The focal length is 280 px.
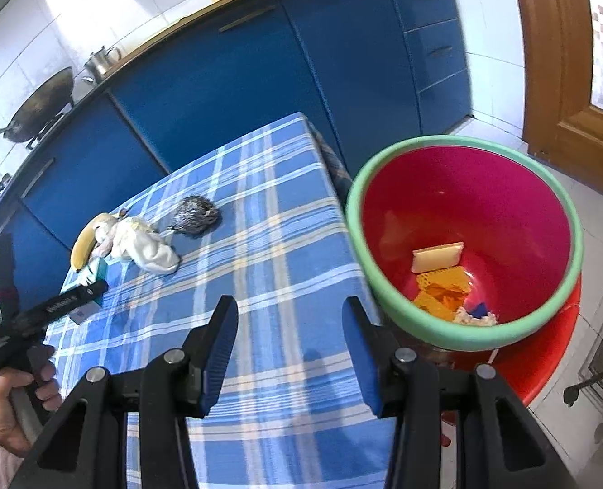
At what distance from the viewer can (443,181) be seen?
1.080 ft

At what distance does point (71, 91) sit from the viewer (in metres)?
0.57

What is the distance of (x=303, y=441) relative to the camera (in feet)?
0.47

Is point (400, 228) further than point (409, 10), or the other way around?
point (409, 10)

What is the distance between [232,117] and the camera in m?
0.63

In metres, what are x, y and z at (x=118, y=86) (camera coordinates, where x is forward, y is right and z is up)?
(0.448, -0.409, 0.353)

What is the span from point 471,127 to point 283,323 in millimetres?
1298

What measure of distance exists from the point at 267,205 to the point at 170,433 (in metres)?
0.26

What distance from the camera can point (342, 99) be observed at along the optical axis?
0.74 metres

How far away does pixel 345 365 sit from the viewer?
0.552 feet

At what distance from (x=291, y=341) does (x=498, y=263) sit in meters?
0.35

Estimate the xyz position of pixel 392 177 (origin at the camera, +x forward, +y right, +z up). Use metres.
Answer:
(0.308, 0.107, 0.077)

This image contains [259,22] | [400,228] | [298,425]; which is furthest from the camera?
[259,22]

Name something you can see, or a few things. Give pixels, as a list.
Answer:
- wooden door [565,45]
- red stool [533,362]

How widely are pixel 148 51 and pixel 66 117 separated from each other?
244 mm

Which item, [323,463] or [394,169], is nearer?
[323,463]

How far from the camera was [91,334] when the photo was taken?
0.28 m

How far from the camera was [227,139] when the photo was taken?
0.66 meters
